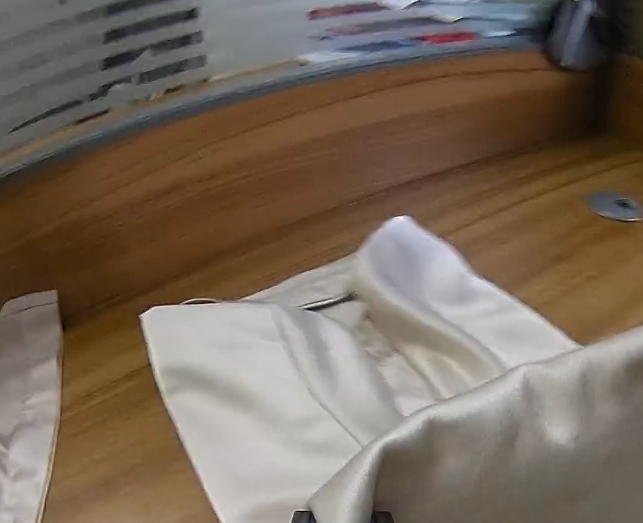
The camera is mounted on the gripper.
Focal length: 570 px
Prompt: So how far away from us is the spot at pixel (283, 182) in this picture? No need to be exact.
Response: The estimated depth of the spot at pixel (283, 182) from the camera is 49 cm.

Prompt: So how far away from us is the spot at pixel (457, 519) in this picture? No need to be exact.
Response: The estimated depth of the spot at pixel (457, 519) from the camera is 14 cm.

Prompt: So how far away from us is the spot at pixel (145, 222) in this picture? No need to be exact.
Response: The estimated depth of the spot at pixel (145, 222) from the camera is 44 cm.

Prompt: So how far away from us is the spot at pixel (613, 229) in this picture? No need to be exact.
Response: The estimated depth of the spot at pixel (613, 229) from the camera is 50 cm.

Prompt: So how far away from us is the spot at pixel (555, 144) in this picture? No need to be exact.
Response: The estimated depth of the spot at pixel (555, 144) from the camera is 66 cm.

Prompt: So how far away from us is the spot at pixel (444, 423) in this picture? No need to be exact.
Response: The estimated depth of the spot at pixel (444, 423) from the camera is 14 cm.

